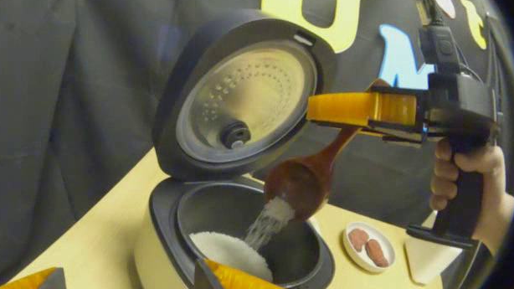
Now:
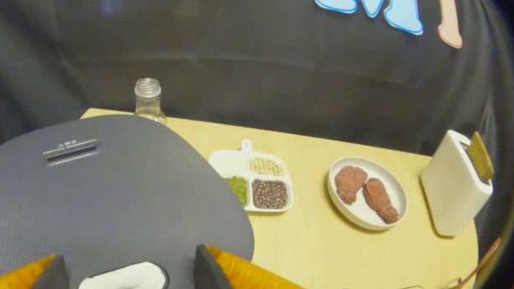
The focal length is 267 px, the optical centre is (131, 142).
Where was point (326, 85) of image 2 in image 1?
[349, 163]
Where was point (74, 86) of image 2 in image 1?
[151, 122]
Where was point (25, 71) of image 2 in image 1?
[110, 92]
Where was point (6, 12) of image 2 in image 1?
[114, 33]
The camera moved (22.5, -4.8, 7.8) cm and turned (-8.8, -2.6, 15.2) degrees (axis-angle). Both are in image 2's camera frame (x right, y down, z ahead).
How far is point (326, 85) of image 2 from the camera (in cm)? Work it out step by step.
In image 1: (349, 163)
Lens distortion: too large to triangulate
Depth by eye: about 52.8 cm
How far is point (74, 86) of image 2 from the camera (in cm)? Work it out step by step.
In image 1: (151, 122)
Lens distortion: too large to triangulate
Depth by eye: about 74.4 cm
